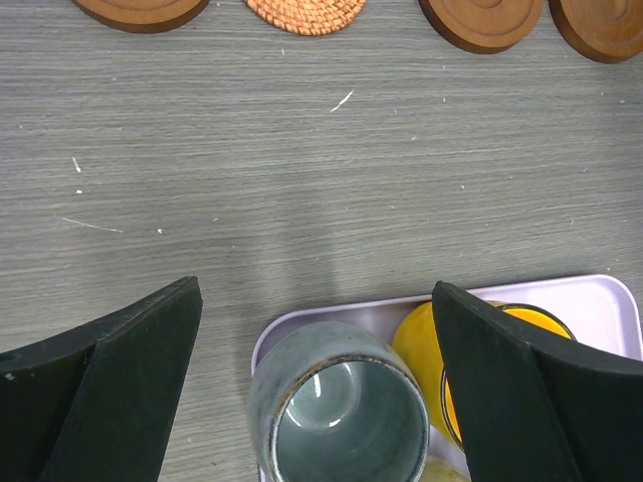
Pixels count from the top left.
The grey-green cup @ [341, 416] appears at a camera distance of 26.2 centimetres.
From the viewpoint of this photo, the surface at [529, 459] is 8.2 centimetres away.
From the viewpoint, the surface at [331, 76] is farther than the surface at [280, 354] by approximately 7.9 centimetres.
Straight-line distance, the grey-green cup @ [341, 416] to the surface at [529, 459]: 19.6 centimetres.
Looking through the camera, the surface at [17, 446] is about 6.3 centimetres away.
Measured point to point, the surface at [17, 446] and the surface at [331, 76] are 28.3 centimetres apart.
